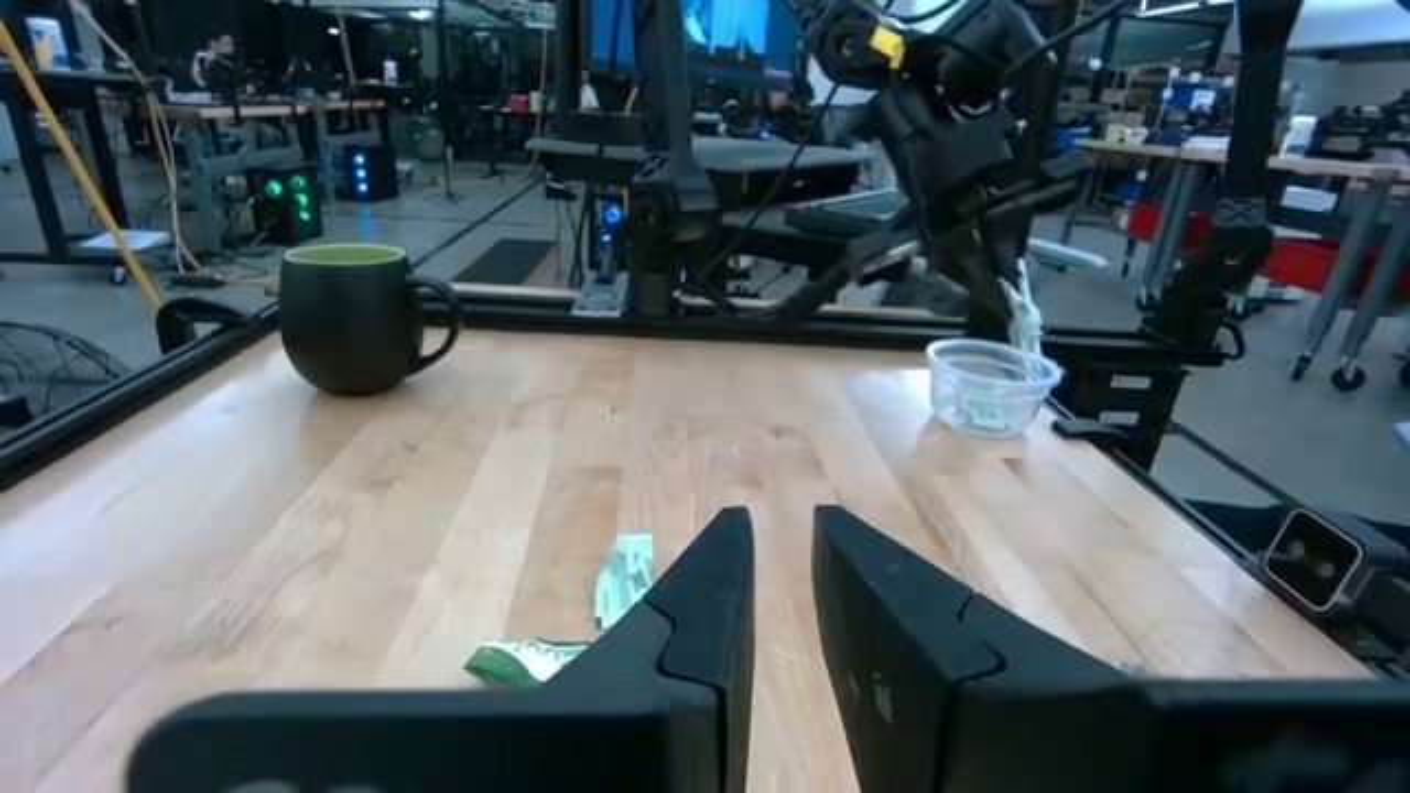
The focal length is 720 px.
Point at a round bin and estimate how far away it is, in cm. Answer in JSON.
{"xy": [992, 386], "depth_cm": 56.5}
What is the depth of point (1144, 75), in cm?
424.6
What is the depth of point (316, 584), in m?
0.351
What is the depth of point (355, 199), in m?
4.322
